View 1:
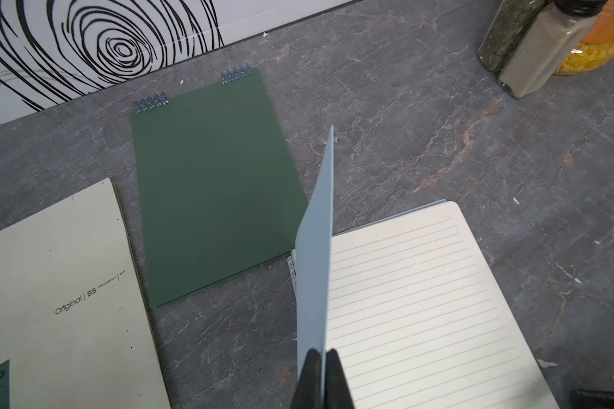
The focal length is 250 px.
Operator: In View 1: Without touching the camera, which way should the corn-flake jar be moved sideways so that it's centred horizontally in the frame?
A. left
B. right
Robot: A
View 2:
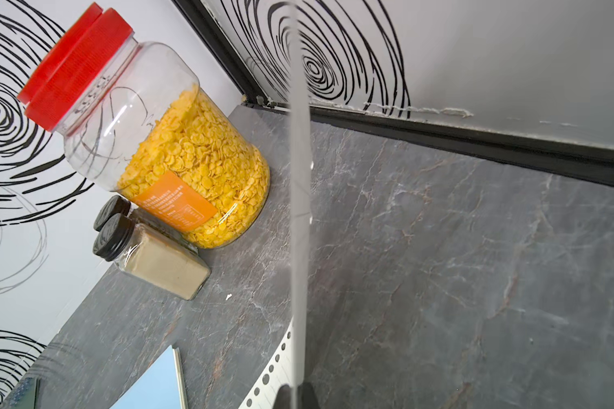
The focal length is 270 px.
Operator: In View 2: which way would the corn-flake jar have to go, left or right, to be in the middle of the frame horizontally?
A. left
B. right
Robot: B
